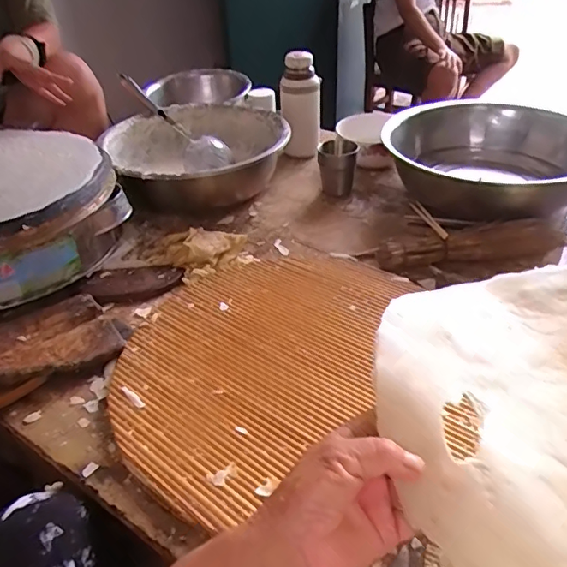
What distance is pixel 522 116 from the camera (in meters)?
0.955

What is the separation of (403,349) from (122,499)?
1.000 ft

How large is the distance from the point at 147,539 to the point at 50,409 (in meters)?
0.204

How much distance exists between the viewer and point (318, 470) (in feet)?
0.998

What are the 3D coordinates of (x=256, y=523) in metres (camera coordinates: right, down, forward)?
(-0.016, 0.143, 0.301)

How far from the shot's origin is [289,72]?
3.433ft

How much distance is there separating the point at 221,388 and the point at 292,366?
0.088 metres

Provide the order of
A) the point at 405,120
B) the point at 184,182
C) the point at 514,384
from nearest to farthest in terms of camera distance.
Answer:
the point at 514,384, the point at 184,182, the point at 405,120

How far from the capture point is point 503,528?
296 millimetres

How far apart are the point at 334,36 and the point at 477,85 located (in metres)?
0.750

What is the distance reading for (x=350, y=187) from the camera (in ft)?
3.213

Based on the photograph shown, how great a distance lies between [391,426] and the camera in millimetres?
336

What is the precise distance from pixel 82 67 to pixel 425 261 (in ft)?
2.591

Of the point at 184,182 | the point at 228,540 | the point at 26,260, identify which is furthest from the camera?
the point at 184,182

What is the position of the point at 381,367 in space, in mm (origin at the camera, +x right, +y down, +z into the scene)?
(70, 60, 359)

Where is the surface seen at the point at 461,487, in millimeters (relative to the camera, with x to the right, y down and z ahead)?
(109, 126, 312)

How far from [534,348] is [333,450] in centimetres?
21.1

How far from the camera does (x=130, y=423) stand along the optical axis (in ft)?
1.747

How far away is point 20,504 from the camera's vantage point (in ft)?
1.566

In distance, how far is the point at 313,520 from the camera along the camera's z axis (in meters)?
0.294

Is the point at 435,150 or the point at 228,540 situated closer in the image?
the point at 228,540

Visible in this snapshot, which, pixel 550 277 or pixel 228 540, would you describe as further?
pixel 550 277

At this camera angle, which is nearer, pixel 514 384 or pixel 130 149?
pixel 514 384
